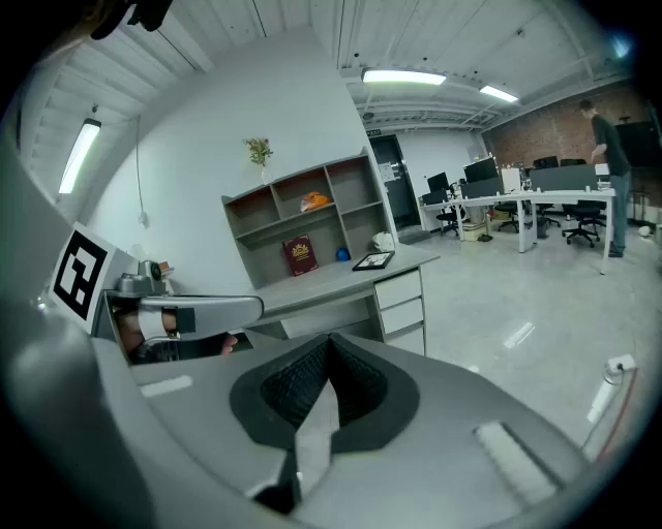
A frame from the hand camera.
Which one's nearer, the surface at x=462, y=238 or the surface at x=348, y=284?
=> surface at x=348, y=284
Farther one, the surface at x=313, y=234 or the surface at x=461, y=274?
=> surface at x=461, y=274
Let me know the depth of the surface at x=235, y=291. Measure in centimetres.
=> 100.3
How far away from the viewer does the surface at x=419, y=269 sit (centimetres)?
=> 60.3
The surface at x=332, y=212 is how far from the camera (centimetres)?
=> 93.3
